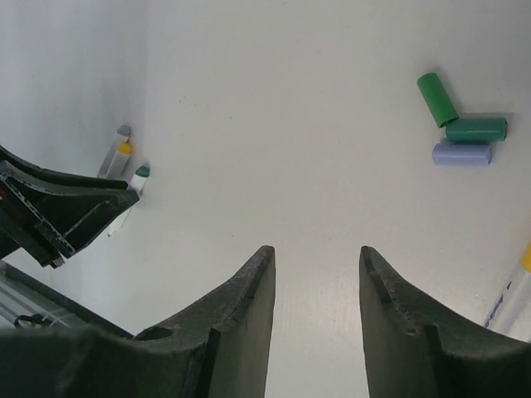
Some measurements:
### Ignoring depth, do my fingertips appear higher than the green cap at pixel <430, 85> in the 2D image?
No.

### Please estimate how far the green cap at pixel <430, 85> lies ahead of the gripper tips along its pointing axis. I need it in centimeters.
About 11.4cm along the axis.

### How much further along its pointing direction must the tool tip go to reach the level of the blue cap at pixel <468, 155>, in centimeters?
Close to 7.7cm.

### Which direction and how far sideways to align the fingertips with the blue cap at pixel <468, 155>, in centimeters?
Best guess: 8.1cm to the right.

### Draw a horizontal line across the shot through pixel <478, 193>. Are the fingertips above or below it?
In the shot, the fingertips are below pixel <478, 193>.

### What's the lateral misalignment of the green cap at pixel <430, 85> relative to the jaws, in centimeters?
About 6.3cm to the right.

